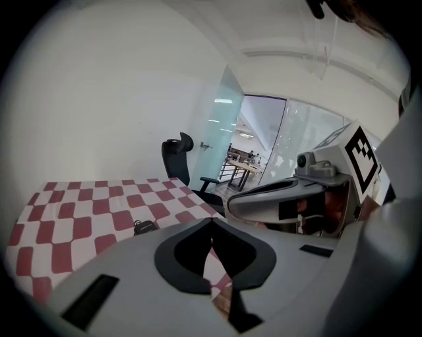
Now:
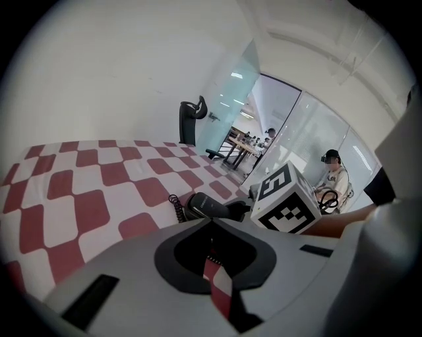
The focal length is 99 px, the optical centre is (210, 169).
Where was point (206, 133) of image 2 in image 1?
[202, 162]
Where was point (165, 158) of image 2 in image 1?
[143, 193]
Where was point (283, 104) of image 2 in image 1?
[273, 117]
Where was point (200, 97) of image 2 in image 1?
[181, 133]
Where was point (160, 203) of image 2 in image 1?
[125, 229]
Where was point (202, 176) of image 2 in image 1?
[171, 207]
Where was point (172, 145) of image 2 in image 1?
[154, 180]
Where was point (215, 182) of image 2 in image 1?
[184, 212]
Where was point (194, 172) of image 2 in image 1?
[165, 204]
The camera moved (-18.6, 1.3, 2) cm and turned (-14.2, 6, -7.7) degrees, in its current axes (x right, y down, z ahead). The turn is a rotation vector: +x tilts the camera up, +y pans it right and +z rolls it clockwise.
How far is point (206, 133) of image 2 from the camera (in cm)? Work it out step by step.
Match in image 1: (202, 162)
Lens distortion: small
With the camera's turn undone = (202, 162) rotated by (14.2, -6, 7.7) degrees = (194, 134)
Shift in x = 194 − 206 = -12 px
Pixels from centre = 194 − 210 = -16 px
Depth = (focal length × move right − pixels from centre × move ahead) ÷ shift = (99 × (-18.6) − (-16) × 2) ÷ (-12) = (-1841.4 − (-32)) ÷ (-12) = -1809.4 ÷ (-12) = 150.8 cm
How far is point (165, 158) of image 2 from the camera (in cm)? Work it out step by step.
Match in image 1: (143, 193)
Lens distortion: too large to triangulate
Estimated depth ≈ 35.6 cm
